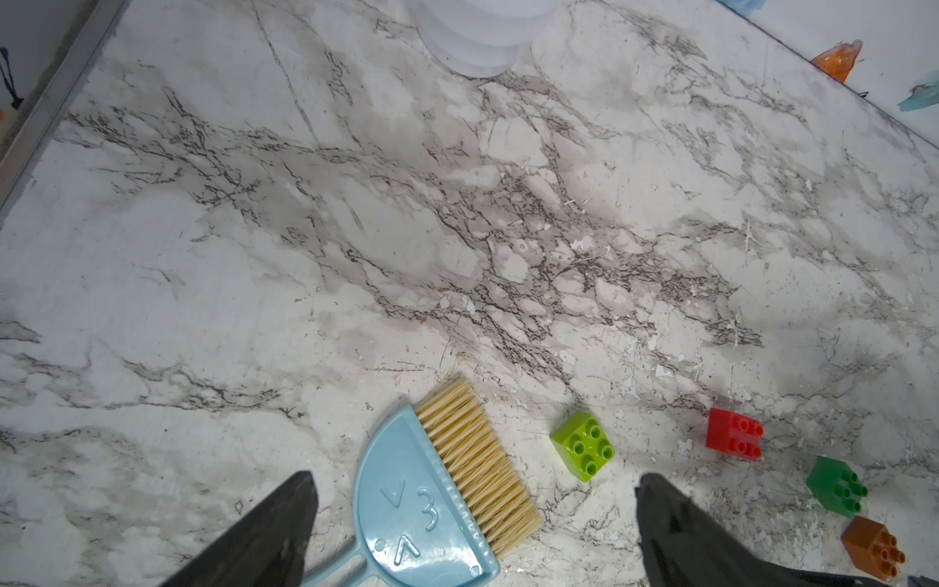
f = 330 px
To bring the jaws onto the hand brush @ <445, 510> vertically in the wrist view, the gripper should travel 12.6cm down.
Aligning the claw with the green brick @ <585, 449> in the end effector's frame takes 7.7cm right and 10.2cm down.
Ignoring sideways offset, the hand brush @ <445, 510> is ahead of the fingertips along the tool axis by 7.3cm.
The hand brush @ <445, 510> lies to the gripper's left.
